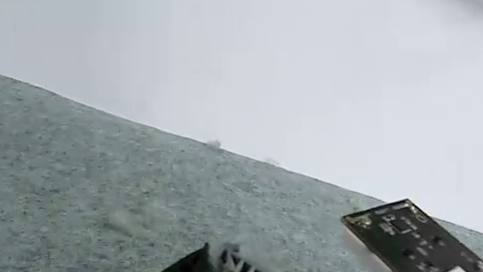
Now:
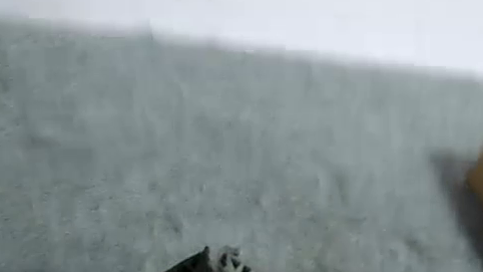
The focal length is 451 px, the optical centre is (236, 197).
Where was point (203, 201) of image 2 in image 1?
out of view
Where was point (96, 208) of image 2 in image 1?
out of view
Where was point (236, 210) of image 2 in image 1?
out of view
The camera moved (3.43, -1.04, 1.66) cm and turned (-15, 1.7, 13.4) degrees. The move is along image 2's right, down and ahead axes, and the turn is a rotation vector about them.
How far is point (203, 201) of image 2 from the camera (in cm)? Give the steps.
Match in image 1: out of view, so can't triangulate
Depth: about 26.3 cm
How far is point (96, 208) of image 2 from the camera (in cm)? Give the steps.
Match in image 1: out of view, so can't triangulate
Depth: about 24.9 cm
